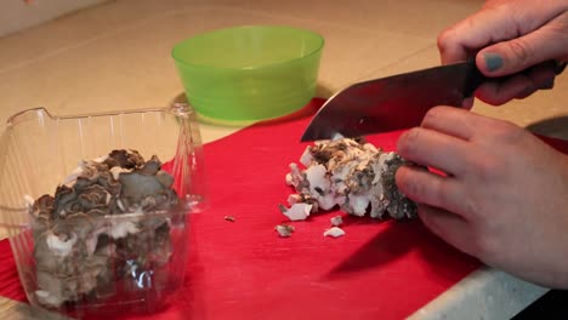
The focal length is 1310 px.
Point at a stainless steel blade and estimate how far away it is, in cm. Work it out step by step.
Location: (393, 101)
Edge pixels: (306, 130), (478, 74)
Size in pixels = sqrt((478 - 306)**2 + (130 - 74)**2) = 181 px
Actual size ~ 15.1 cm
Depth = focal length * actual size / size in pixels = 1310 * 15.1 / 181 = 109.3 cm
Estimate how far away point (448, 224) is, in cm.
99.7
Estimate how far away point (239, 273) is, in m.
0.995
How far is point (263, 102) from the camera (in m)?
1.282
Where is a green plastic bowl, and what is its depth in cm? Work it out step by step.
Location: (249, 72)
Edge pixels: (181, 78), (318, 64)
Size in pixels = sqrt((318 - 181)**2 + (78 - 64)**2) = 138 px
Actual size ~ 13.6 cm
Depth = focal length * actual size / size in pixels = 1310 * 13.6 / 138 = 129.1 cm
